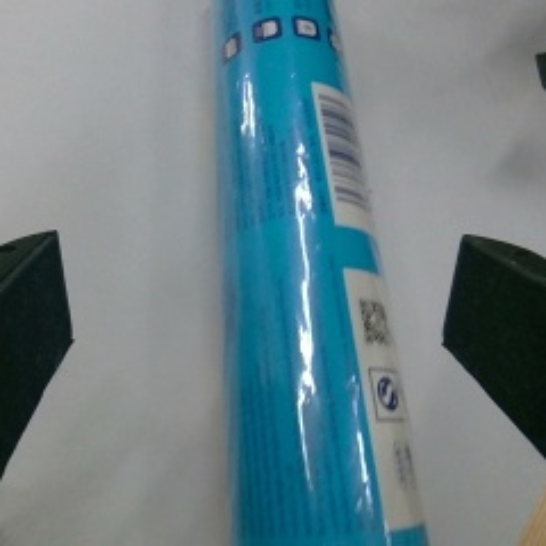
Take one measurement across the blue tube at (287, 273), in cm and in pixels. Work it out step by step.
True span: about 5.3 cm
Endpoints: (227, 276), (381, 270)
Span in pixels = sqrt((381 - 227)^2 + (276 - 270)^2) = 154 px
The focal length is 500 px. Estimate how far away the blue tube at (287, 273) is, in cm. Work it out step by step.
Depth = focal length * true span / span in pixels = 500 * 5.3 / 154 = 17.2 cm
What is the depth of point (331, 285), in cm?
15.7
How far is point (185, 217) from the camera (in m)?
0.227
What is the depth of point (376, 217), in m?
0.228
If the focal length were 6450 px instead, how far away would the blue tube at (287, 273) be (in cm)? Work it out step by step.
Depth = focal length * true span / span in pixels = 6450 * 5.3 / 154 = 222.0 cm
